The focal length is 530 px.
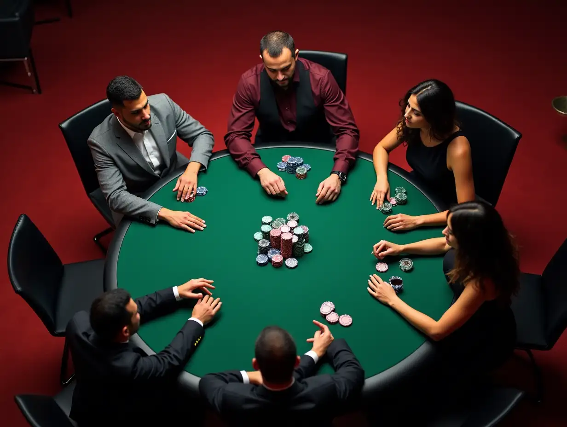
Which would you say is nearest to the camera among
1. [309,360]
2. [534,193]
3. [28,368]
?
[309,360]

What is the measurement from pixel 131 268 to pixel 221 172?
0.90 metres

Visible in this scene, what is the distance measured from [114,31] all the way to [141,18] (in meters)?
0.42

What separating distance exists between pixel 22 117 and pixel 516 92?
497 cm

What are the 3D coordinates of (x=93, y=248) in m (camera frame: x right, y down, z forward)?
(-1.50, 0.28, 4.20)

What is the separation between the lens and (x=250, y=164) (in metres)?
3.28

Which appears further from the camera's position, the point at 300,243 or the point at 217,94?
the point at 217,94

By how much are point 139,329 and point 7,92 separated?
165 inches

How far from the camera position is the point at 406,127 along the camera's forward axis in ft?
10.8

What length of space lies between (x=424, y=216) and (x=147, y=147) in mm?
1800

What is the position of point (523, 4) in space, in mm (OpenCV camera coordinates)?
(2936, -2558, 6527)

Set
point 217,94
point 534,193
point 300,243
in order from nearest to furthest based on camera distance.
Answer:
1. point 300,243
2. point 534,193
3. point 217,94

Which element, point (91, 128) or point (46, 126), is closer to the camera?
point (91, 128)

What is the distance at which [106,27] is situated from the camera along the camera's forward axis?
646 centimetres

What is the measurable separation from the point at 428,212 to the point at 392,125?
7.62ft

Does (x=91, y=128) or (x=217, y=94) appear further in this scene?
(x=217, y=94)

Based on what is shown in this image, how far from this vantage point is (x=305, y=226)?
2.87m

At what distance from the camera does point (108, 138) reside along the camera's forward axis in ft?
10.7

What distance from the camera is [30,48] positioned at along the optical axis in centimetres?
522

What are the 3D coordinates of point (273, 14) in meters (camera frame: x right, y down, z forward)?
(-0.12, -2.45, 6.57)

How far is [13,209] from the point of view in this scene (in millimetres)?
4449

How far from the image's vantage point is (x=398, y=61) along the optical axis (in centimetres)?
586

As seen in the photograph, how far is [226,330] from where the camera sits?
2.48 meters
